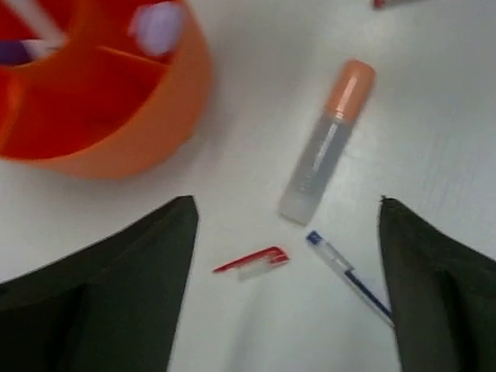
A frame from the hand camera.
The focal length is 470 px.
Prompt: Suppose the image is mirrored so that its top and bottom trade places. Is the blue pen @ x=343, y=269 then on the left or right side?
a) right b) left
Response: a) right

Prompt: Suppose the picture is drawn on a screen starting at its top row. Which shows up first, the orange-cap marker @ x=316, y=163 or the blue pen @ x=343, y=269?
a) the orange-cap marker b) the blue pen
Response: a) the orange-cap marker

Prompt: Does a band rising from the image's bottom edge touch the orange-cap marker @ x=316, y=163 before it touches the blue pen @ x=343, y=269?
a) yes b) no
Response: b) no

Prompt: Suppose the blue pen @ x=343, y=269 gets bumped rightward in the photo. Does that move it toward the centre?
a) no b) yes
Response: a) no

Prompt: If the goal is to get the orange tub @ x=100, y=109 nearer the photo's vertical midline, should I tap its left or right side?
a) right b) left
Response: b) left

